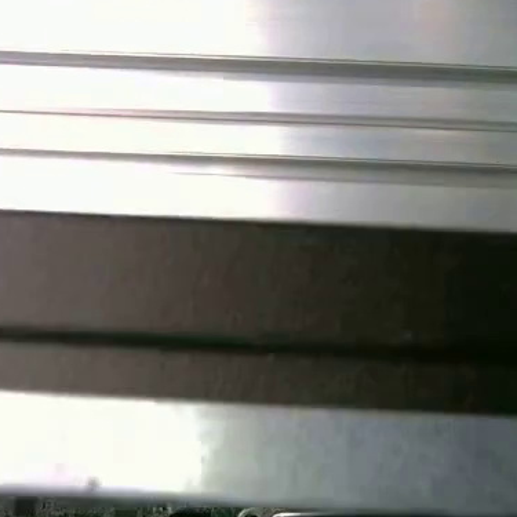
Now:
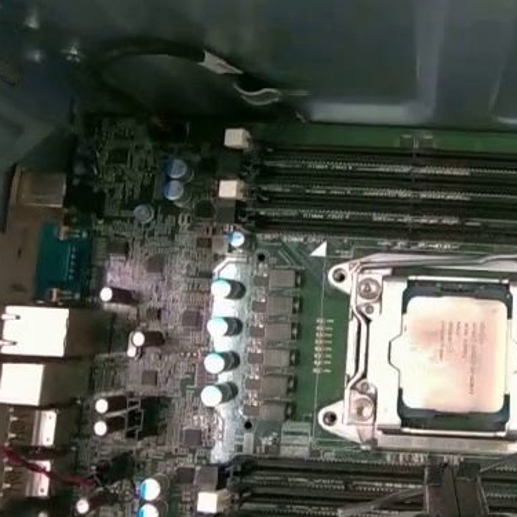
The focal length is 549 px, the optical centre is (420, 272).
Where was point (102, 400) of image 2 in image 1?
out of view
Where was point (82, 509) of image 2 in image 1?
out of view
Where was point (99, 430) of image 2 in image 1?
out of view
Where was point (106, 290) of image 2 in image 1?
out of view
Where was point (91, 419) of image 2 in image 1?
out of view
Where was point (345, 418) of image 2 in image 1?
out of view
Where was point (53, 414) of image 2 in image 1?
out of view
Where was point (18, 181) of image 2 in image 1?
out of view
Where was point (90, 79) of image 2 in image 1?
out of view
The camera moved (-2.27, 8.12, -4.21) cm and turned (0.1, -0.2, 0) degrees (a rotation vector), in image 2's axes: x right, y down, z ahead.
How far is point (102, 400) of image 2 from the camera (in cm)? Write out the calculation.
Match in image 1: out of view, so can't triangulate
Estimated depth: about 20.5 cm
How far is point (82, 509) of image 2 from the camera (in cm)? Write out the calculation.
Match in image 1: out of view, so can't triangulate
Estimated depth: about 20.1 cm
